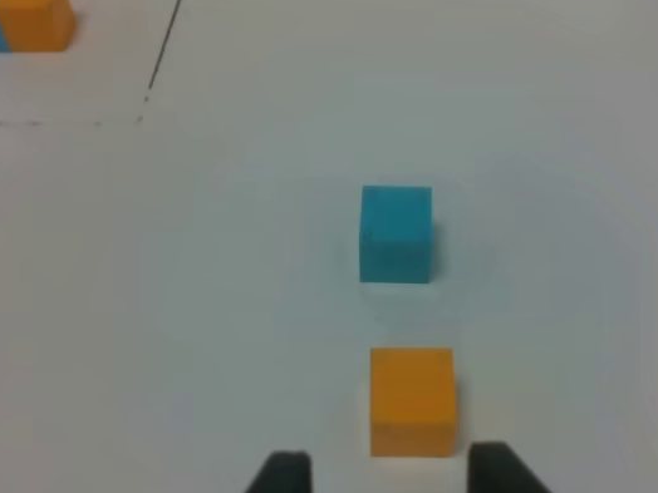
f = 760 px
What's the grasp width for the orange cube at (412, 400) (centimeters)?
About 4.0 centimeters across.

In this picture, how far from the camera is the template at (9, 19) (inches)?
Depth: 21.5 inches.

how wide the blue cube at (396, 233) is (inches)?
I'd estimate 1.6 inches.

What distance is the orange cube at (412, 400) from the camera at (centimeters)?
Approximately 35.1 centimeters.

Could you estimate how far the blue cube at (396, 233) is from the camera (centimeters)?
The blue cube at (396, 233) sits about 40.9 centimeters away.

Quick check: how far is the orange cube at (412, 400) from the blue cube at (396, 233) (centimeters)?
10.0 centimeters or so.

